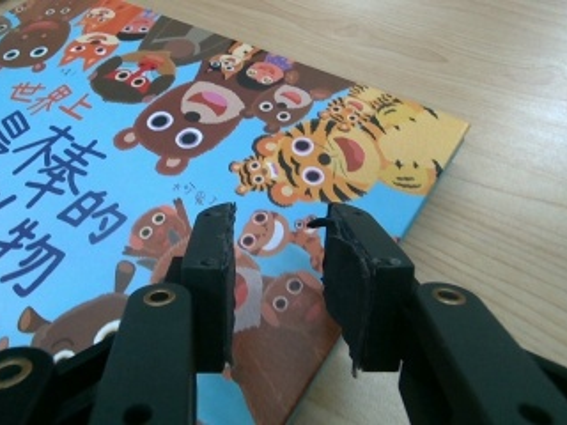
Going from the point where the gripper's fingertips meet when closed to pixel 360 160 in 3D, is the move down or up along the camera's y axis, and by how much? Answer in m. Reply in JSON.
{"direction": "up", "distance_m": 0.028}

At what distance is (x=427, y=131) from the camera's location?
0.151 meters

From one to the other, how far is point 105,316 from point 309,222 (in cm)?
7.0

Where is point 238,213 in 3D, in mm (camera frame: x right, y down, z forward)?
(-16, 0, 132)

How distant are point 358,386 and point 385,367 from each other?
4.5 cm

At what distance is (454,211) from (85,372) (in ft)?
0.464

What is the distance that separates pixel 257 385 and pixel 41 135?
139mm

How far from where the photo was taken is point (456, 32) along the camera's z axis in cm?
22.5

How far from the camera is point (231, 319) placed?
0.082 m

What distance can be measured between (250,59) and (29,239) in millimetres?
124

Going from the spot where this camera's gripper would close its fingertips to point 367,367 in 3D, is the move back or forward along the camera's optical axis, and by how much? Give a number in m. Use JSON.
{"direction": "back", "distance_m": 0.032}

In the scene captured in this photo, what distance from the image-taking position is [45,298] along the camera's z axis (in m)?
0.116

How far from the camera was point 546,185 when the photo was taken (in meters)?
0.164

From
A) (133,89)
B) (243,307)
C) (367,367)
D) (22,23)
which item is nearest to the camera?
(367,367)

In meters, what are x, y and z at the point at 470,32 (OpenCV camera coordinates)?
(0.104, -0.100, 0.224)

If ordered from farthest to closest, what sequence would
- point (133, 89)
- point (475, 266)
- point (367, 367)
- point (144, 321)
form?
point (133, 89), point (475, 266), point (367, 367), point (144, 321)

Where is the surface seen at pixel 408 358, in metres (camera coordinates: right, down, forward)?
(0.024, 0.028, 0.076)

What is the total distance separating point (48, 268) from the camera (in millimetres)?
122

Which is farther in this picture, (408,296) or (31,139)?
(31,139)

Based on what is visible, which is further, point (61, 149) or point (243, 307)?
point (61, 149)

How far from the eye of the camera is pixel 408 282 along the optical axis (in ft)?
0.248

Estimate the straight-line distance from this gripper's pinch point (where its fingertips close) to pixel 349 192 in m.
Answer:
0.037

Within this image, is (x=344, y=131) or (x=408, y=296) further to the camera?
(x=344, y=131)

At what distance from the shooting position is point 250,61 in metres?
0.182

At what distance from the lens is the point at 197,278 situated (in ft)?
0.231

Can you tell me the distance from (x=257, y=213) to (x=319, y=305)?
38 mm

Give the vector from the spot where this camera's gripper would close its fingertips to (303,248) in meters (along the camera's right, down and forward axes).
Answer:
(0.008, 0.003, 0.012)
